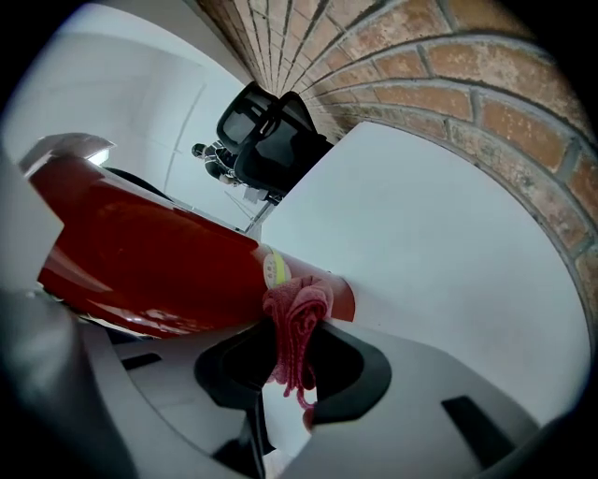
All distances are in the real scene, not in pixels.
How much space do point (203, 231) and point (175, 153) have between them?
2994 millimetres

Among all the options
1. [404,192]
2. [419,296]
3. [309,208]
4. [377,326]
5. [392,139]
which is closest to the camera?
[419,296]

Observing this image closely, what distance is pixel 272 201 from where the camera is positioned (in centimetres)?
102.8

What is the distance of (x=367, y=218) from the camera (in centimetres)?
24.8

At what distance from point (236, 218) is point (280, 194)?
2368mm

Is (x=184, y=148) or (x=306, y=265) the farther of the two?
(x=184, y=148)

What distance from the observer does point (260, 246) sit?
0.467 feet

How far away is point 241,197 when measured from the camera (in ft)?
8.41

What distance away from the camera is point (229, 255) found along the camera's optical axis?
10.8cm

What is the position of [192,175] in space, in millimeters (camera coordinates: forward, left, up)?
(2058, 1843, 1284)

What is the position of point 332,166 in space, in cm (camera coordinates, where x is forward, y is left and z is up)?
(40.2, -11.7, 25.0)

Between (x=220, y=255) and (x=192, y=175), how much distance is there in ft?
9.63

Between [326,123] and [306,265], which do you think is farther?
[326,123]

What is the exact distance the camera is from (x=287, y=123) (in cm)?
53.7

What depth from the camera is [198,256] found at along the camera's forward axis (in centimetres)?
9.1

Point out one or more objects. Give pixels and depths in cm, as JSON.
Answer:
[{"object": "red cloth", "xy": [297, 303], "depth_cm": 9.3}]

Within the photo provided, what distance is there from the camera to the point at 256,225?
2.85 m

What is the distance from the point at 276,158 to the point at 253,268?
692 mm
